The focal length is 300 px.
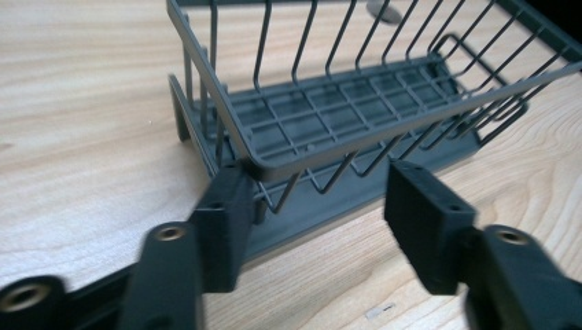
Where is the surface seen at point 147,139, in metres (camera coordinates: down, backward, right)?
(-0.016, -0.194, -0.093)

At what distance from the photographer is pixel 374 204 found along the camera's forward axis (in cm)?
20.8

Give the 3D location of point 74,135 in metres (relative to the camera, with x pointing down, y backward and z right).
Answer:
(-0.018, -0.183, -0.133)

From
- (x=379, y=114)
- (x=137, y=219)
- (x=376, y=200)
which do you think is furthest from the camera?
(x=379, y=114)

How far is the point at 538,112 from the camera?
1.086 feet

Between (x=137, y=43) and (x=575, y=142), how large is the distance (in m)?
0.444

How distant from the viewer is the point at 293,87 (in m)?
0.196

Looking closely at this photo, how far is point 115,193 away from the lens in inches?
6.73

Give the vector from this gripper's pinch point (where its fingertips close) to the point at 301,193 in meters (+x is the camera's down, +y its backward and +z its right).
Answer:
(0.011, -0.066, -0.004)

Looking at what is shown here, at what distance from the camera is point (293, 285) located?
168 mm

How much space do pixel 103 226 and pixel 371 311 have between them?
157 mm

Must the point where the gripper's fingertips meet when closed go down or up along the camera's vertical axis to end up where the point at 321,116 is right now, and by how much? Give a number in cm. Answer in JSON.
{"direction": "up", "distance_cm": 3.8}

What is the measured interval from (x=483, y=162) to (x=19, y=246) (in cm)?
33.0

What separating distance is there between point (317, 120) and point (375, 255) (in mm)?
96

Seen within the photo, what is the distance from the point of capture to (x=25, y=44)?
20.9cm

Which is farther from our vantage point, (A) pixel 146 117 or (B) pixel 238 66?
(B) pixel 238 66

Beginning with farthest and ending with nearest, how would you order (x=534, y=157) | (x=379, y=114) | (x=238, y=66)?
(x=534, y=157) > (x=238, y=66) > (x=379, y=114)

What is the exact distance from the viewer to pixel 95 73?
211mm

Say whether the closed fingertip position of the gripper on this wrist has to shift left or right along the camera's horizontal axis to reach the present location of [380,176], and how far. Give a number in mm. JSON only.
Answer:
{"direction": "right", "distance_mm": 52}

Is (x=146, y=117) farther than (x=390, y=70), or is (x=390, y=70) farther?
(x=390, y=70)

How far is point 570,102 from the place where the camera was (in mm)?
362

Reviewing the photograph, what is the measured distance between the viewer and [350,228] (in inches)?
7.71

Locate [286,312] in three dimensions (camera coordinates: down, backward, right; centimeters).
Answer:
(8.0, -16.0, -0.2)

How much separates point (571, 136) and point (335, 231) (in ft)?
1.035

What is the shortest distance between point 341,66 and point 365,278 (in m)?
0.195

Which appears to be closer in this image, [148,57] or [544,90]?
[148,57]

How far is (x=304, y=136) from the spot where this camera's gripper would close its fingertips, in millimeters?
82
